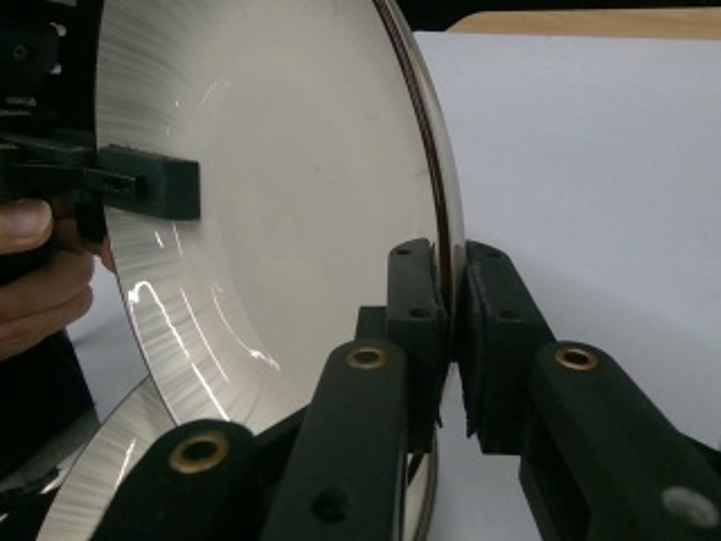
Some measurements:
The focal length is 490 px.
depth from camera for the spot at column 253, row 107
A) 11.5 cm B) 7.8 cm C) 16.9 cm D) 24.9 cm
C
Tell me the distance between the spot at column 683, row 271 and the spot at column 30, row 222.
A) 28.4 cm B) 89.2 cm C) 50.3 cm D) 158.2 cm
A
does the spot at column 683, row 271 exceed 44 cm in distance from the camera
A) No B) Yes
A
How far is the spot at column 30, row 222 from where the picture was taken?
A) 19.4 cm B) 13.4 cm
A
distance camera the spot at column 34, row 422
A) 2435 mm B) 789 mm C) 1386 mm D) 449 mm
C
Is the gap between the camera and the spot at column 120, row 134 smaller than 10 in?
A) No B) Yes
B
